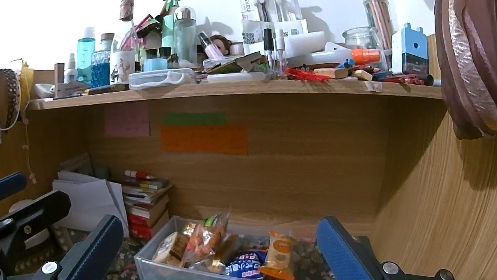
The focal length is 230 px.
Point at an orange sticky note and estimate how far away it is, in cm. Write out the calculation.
Position in the image: (230, 138)
Edges: (204, 125), (204, 151)
Size in the image = 151 - 125 = 26 px
Actual size: about 5.9 cm
Distance from the camera = focal length * actual size / size in the image = 230 * 5.9 / 26 = 52.2 cm
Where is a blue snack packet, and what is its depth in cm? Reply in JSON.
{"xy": [245, 265], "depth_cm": 33.2}
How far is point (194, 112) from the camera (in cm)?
51.0
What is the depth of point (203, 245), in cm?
34.3
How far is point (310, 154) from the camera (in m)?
0.467
